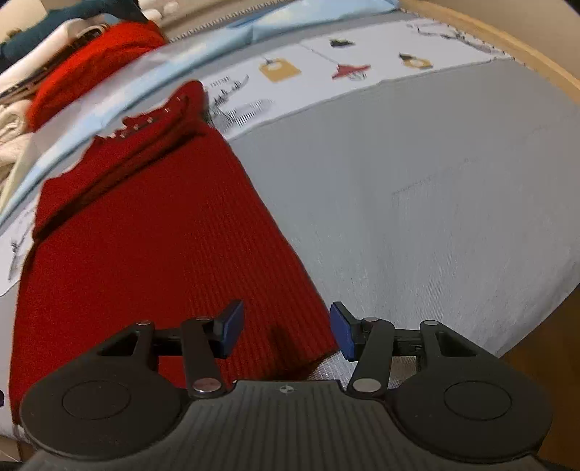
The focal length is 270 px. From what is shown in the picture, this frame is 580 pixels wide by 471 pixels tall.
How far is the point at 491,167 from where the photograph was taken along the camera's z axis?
0.219m

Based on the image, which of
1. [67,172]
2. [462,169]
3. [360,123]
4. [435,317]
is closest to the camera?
[435,317]

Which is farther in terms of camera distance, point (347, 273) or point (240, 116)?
point (240, 116)

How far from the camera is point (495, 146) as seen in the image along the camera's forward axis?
0.757ft

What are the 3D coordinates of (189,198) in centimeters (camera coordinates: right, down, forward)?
(-11.3, -5.3, 29.8)

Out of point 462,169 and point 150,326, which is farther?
point 462,169

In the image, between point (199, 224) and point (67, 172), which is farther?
point (67, 172)

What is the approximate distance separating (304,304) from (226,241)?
3.87 inches

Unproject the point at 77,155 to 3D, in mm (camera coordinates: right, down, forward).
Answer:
(-584, -246, 559)

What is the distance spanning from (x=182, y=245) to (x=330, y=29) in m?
0.656

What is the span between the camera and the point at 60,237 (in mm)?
347

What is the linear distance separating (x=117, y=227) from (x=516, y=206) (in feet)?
1.499

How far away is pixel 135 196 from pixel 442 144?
1.287ft

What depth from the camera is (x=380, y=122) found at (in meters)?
0.291

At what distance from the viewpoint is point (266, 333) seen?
0.195 meters

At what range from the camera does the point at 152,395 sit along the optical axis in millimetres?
50

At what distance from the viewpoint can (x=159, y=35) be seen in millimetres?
677

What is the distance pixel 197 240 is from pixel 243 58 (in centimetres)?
51.8

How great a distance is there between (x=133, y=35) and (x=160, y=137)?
0.654m

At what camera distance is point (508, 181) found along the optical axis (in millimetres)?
205

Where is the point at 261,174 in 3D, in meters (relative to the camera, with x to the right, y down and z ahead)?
(-0.029, -0.077, 0.292)

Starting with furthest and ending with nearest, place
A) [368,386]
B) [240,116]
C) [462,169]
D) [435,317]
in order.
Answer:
[240,116]
[462,169]
[435,317]
[368,386]

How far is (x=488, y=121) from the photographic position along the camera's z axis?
0.829ft
